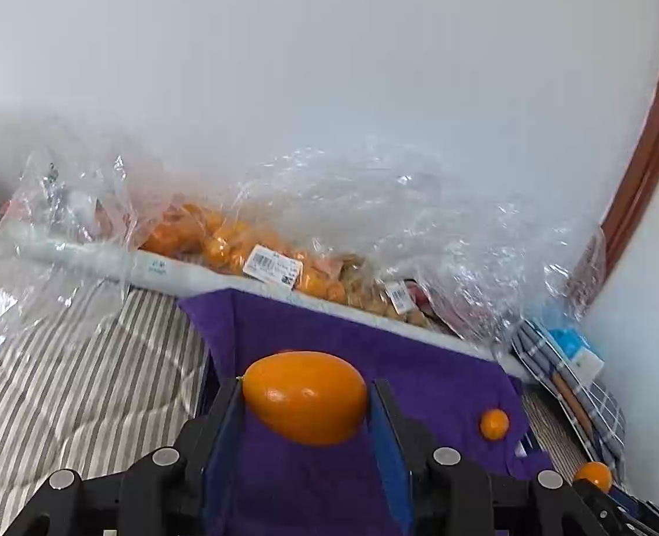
* **depth reading for the spot at pixel column 406, row 330:** 37.2 cm
* **point-to-point distance the spot at pixel column 127, row 267–the spot at pixel column 468, row 181:** 45.2 cm
* **the spot at pixel column 251, row 272 vs the spot at pixel column 23, row 184 depth delta:** 15.2 cm
